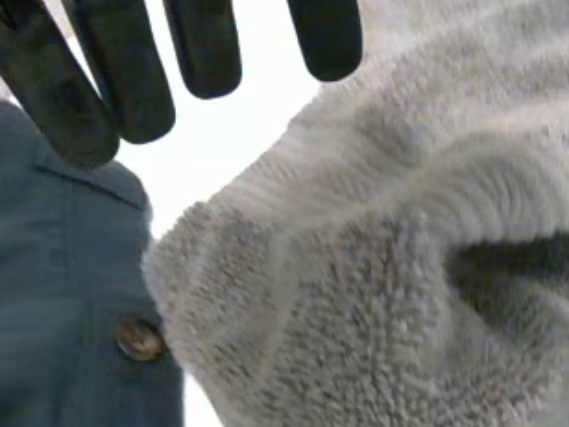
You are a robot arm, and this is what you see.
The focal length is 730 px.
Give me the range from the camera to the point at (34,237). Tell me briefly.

It's 11.9 inches away.

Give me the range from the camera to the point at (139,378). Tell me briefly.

It's 10.1 inches away.

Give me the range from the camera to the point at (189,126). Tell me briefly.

It's 15.3 inches away.

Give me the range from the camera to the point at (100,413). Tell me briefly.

It's 9.5 inches away.

